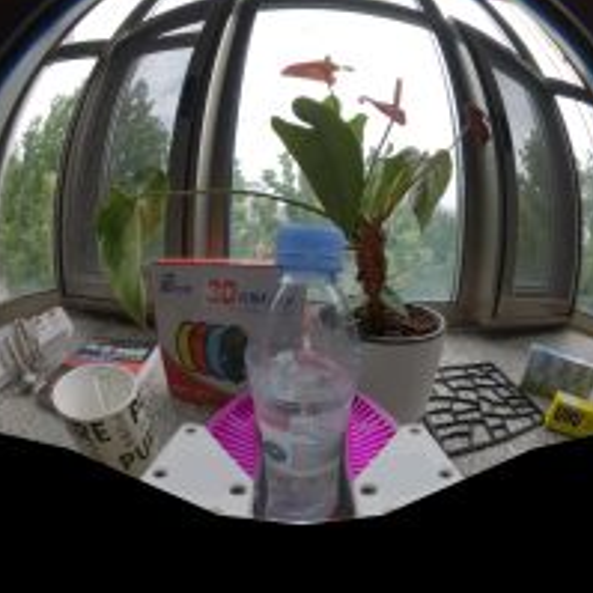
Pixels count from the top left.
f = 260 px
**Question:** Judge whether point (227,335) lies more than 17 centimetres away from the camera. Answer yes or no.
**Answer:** Yes

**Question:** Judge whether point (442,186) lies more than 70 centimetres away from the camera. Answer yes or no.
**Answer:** No

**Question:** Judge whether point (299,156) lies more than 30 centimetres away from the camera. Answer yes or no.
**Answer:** No

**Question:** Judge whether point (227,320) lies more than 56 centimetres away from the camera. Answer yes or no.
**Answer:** No

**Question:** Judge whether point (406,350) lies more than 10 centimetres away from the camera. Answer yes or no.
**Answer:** Yes

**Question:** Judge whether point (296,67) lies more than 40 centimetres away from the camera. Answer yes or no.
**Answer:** No

